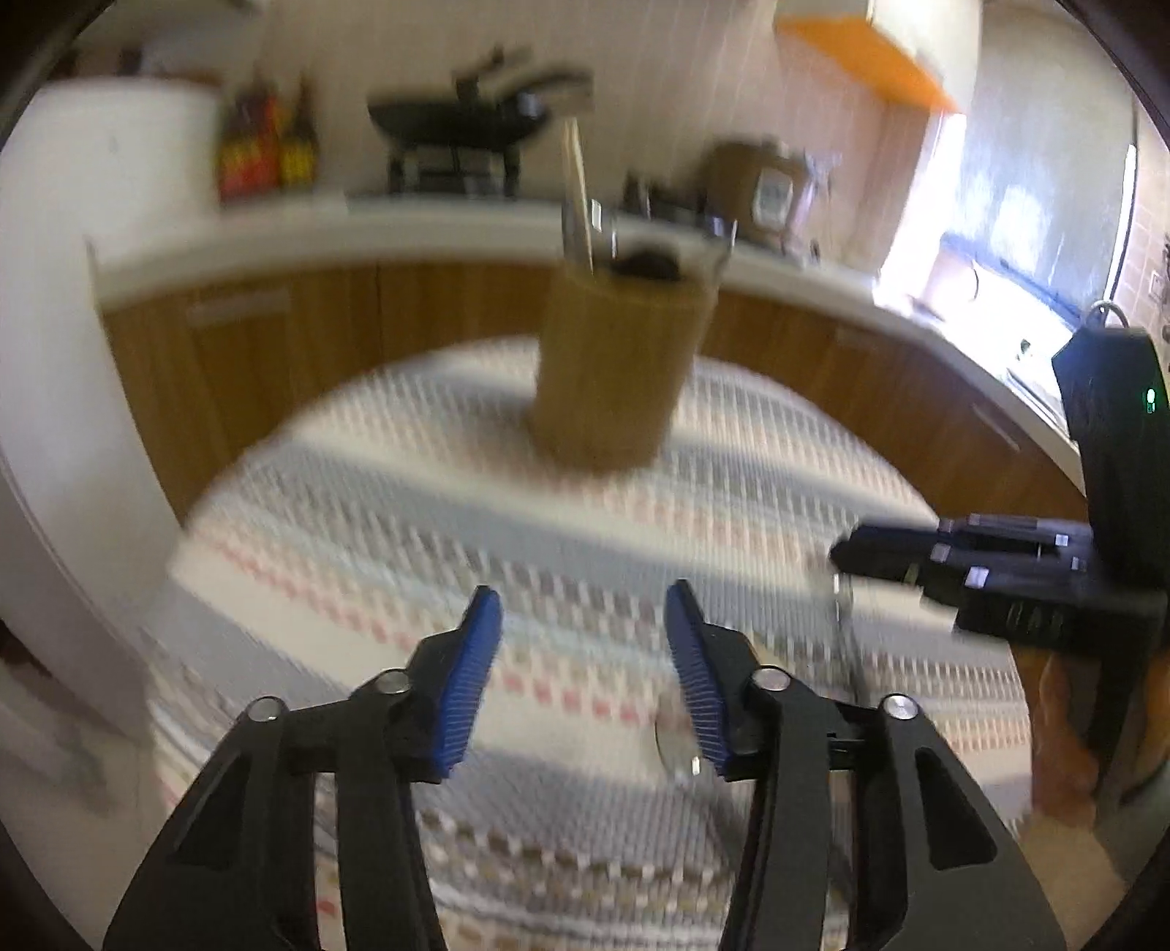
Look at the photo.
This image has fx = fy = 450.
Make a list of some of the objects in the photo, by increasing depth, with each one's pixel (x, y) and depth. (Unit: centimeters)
1. wooden utensil holder: [617, 353]; 22.8 cm
2. black wok: [452, 123]; 47.0 cm
3. gas stove: [420, 170]; 57.5 cm
4. brown rice cooker: [769, 188]; 78.4 cm

